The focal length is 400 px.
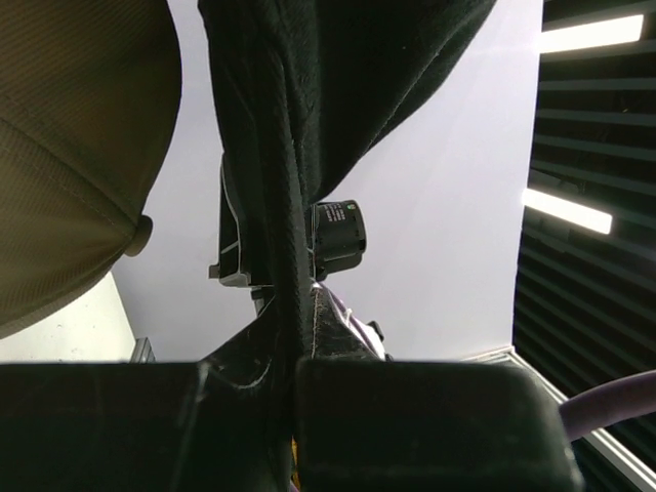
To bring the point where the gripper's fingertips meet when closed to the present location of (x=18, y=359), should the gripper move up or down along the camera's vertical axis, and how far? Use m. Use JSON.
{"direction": "down", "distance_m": 0.101}

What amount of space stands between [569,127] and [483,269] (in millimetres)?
1813

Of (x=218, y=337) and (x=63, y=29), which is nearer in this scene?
(x=63, y=29)

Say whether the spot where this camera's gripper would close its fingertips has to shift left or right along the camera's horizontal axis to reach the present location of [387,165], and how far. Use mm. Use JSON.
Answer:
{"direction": "right", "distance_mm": 151}

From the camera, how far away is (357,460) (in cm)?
2.9

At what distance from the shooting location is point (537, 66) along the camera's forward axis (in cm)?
86.6

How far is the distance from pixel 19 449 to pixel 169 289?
0.875m

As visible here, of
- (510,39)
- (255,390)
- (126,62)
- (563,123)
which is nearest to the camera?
(255,390)

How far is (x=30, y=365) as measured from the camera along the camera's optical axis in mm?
34

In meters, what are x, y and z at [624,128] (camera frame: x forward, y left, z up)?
(2.002, -1.532, 0.610)

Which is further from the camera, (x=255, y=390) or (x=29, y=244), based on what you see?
(x=29, y=244)

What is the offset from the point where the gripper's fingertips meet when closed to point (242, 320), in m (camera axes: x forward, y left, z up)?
(0.774, 0.173, -0.145)

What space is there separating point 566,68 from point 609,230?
0.926 m

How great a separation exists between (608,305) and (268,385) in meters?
2.943

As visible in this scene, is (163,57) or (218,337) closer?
(163,57)

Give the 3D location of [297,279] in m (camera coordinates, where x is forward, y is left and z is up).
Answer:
(0.085, 0.005, -0.006)

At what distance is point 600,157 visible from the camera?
218.5 cm

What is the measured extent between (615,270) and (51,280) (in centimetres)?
279.2

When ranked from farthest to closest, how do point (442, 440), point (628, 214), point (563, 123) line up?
point (563, 123) > point (628, 214) > point (442, 440)

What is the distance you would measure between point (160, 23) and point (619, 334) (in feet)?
9.771

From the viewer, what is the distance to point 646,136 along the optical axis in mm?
1912

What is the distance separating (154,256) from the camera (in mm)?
816

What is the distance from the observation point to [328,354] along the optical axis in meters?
0.084

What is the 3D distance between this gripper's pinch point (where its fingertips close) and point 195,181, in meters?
0.697

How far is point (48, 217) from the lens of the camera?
9.9 centimetres

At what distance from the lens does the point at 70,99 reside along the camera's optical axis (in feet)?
0.299

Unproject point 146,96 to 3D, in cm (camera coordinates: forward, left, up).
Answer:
(11.7, 5.1, 4.5)
